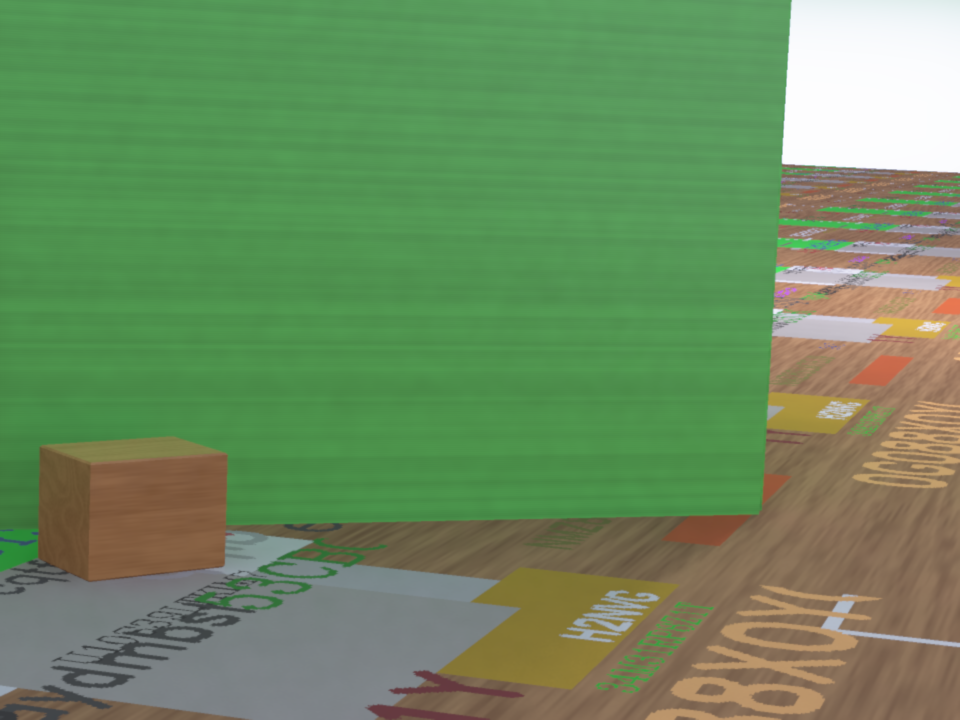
The depth of the block at (132,507) is 510 mm.
The depth of the point at (350,262) is 580 mm.
The depth of the point at (464,601) is 502 mm.
The depth of the point at (301,550) is 551 mm.
The depth of the point at (929,284) is 1529 mm.
The depth of the point at (488,283) is 592 mm.
The distance between the lens and the point at (227,422) is 575 mm.
